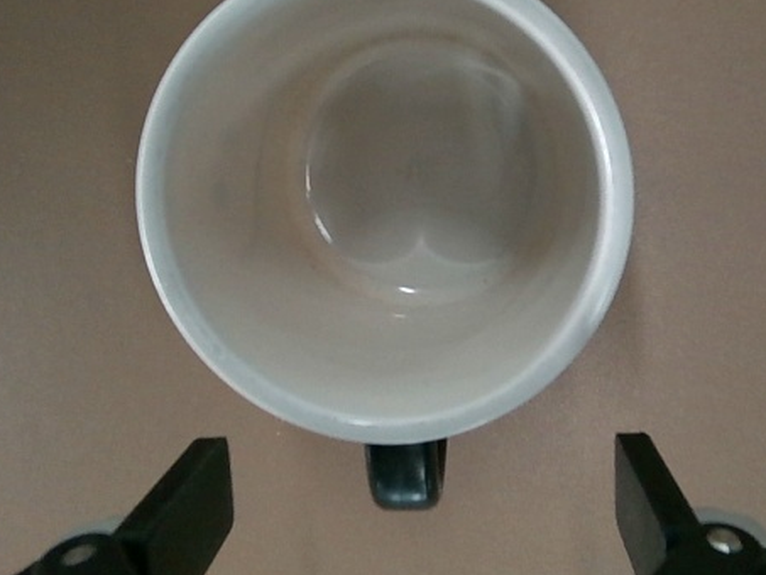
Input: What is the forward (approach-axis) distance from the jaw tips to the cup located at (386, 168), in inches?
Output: 2 in
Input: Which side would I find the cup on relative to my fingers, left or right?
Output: Left
